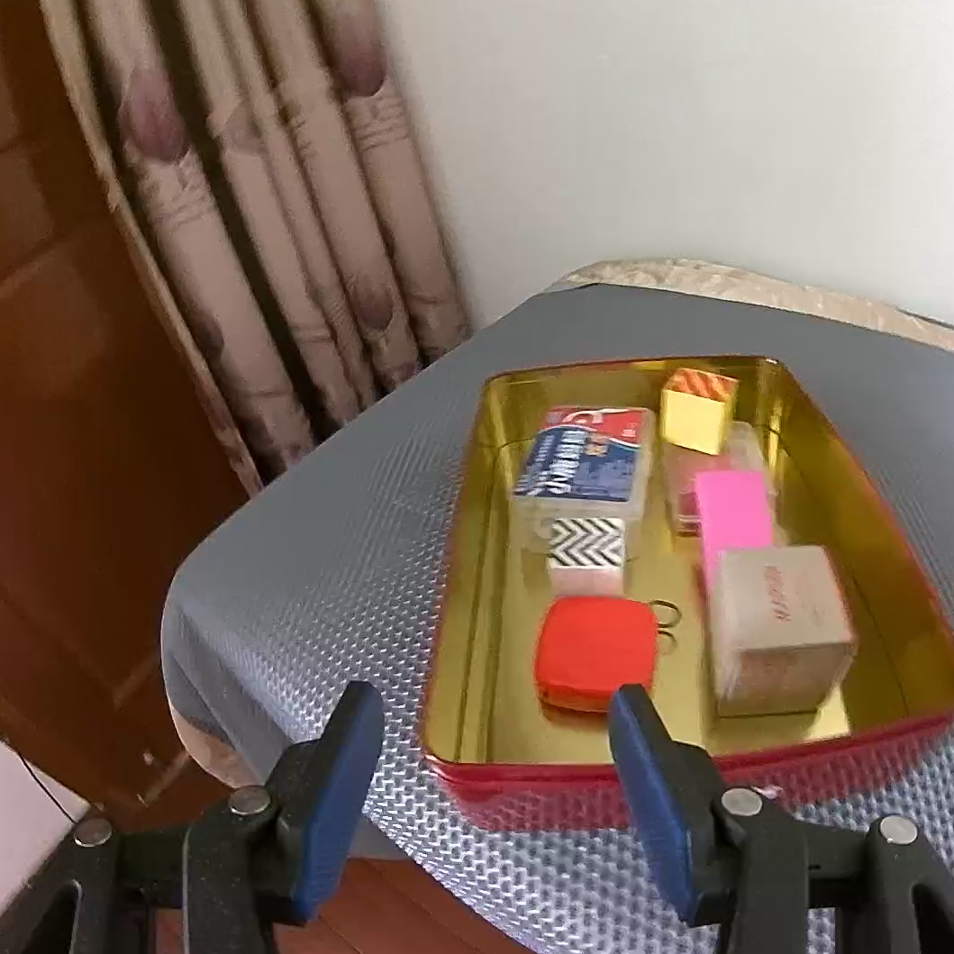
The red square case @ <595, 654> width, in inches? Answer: 1.8 inches
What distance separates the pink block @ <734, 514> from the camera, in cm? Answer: 21.9 centimeters
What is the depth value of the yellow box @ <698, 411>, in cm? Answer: 25.1 centimeters
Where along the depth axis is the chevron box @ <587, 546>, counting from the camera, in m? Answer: 0.221 meters
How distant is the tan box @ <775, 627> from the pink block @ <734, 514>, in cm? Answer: 7.2 centimeters
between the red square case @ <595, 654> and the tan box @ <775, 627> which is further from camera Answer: the red square case
